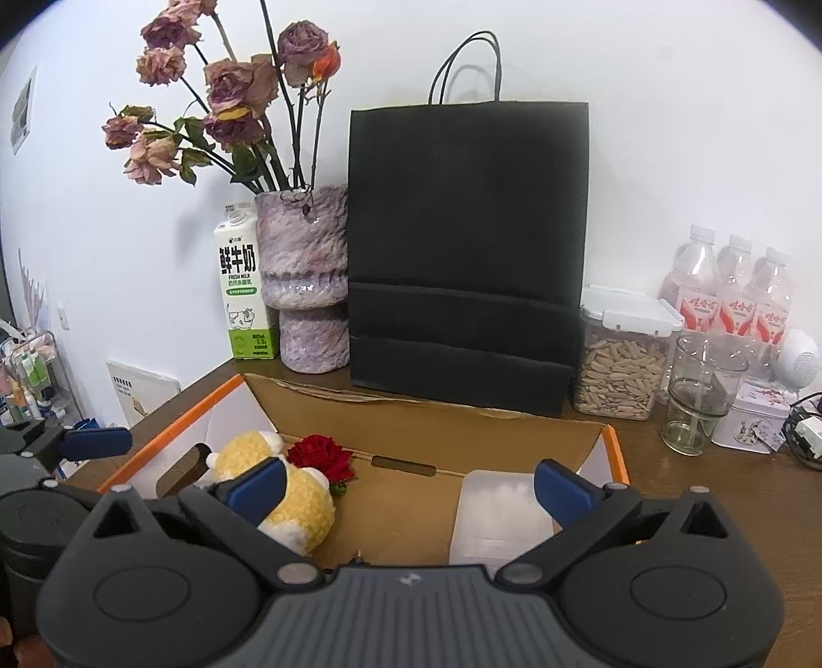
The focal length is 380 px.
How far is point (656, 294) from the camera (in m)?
0.42
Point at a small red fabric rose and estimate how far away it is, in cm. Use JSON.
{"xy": [323, 454], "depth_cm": 30.4}
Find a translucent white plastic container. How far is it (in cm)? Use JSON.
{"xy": [501, 514], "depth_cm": 23.3}
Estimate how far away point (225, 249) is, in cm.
48.3
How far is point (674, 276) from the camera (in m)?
0.37
